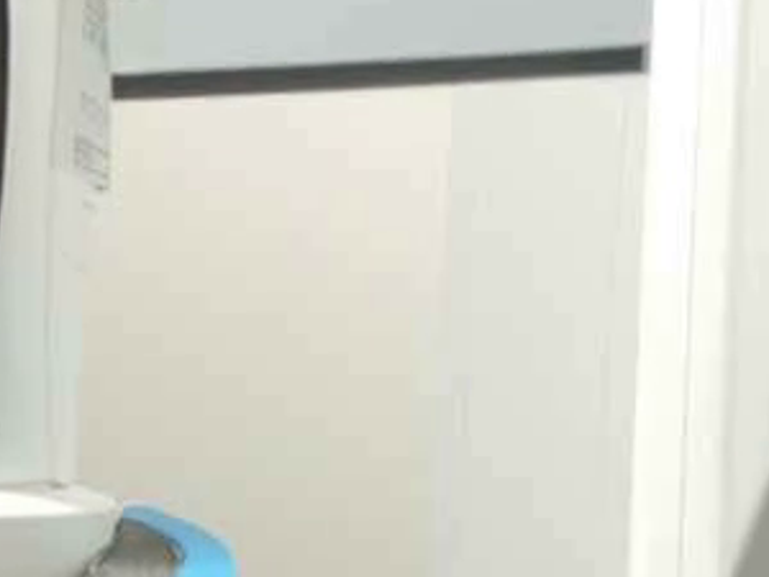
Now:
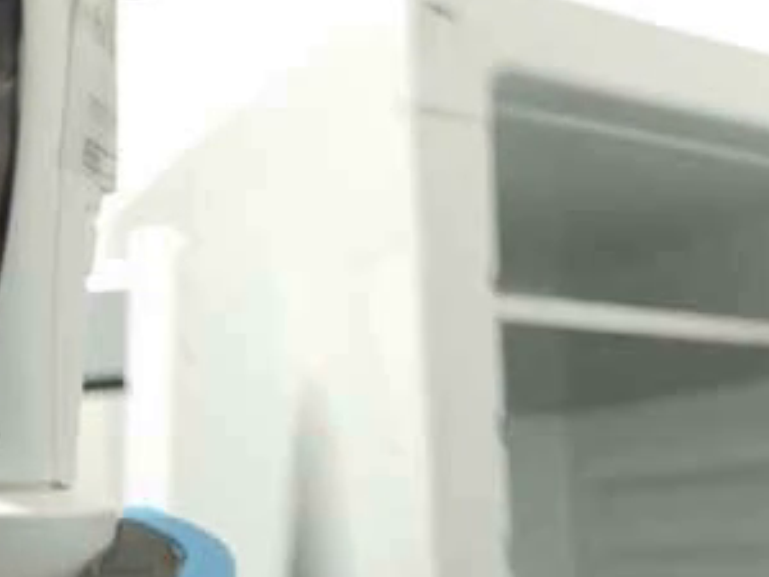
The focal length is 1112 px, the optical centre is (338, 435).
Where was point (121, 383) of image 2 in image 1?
[640, 57]
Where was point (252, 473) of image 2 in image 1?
[749, 209]
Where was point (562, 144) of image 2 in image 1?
out of view
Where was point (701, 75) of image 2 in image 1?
out of view
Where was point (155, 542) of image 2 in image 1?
on the gripper
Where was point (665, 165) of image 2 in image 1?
out of view
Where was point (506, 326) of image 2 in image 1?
out of view
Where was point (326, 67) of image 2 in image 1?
out of view
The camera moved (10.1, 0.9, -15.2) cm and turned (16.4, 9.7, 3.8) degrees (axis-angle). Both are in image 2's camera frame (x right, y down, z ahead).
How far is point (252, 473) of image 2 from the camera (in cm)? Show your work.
In image 1: (749, 209)
Lens distortion: small
With the camera's turn undone = (749, 209) rotated by (-16.4, -9.7, -3.8) degrees = (535, 515)
Parallax in x = 535 - 252 = 283 px
Pixels from centre = 535 - 338 = 197 px
Depth = (focal length × move right - pixels from centre × move ahead) / parallax = (1112 × 10.1 - 197 × (-15.2)) / 283 = (11231.2 - (-2994.4)) / 283 = 14225.6 / 283 = 50.3 cm
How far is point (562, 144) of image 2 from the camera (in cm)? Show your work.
In image 1: out of view, so can't triangulate
Depth ≈ 49.5 cm
